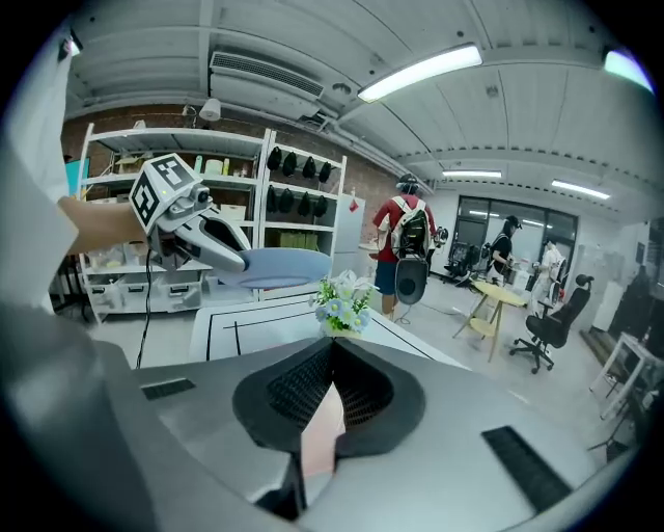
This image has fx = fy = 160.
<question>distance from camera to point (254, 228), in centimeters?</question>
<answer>153.3 cm.</answer>
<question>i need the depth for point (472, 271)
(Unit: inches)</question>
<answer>139.5 in.</answer>
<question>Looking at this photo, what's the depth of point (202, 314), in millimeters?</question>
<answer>388 mm.</answer>
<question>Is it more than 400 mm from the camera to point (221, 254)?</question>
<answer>No.</answer>
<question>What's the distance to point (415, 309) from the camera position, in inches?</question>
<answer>91.4 in.</answer>
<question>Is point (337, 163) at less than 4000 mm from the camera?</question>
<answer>Yes.</answer>
